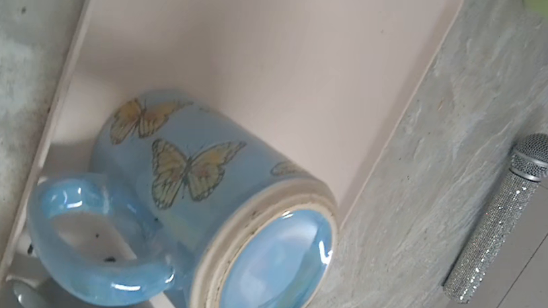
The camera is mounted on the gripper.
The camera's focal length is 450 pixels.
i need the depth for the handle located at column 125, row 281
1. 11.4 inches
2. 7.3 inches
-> 2. 7.3 inches
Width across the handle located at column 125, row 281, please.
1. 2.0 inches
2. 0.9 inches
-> 1. 2.0 inches
